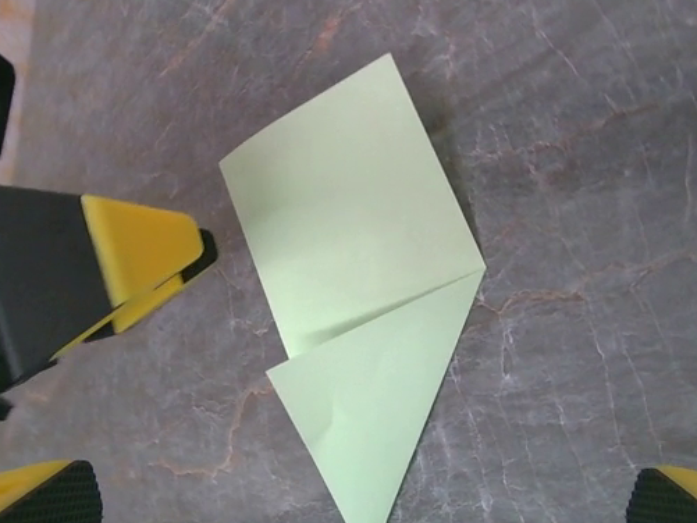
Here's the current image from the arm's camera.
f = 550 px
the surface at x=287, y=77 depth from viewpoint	30.7 centimeters.
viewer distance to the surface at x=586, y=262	17.9 centimeters.
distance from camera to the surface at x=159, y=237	18.2 centimeters.
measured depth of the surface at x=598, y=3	18.9 centimeters.
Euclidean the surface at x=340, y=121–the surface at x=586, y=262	12.4 centimeters.
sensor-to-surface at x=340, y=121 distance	24.7 centimeters.
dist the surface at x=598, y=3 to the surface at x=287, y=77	17.0 centimeters.
